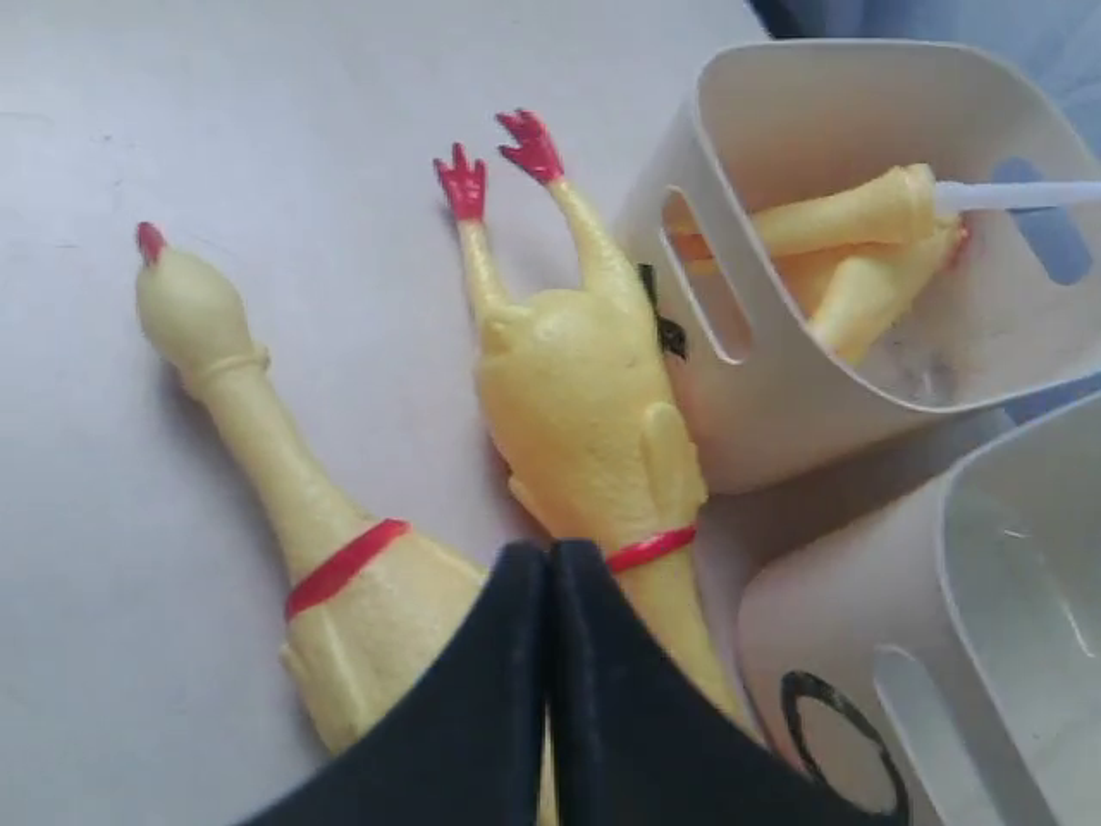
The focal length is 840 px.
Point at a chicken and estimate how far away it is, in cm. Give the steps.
Position in the image: (587, 425)
Opposite edges: (505, 458), (676, 404)
Size in pixels = √((676 - 505)² + (458 - 404)²) = 179 px
Physical size ≈ 7.6 cm
Depth = focal length × physical size / size in pixels = 840 × 7.6 / 179 = 35.7 cm
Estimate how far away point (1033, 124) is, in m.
0.475
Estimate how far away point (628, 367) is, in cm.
34.8
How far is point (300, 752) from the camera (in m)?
0.316
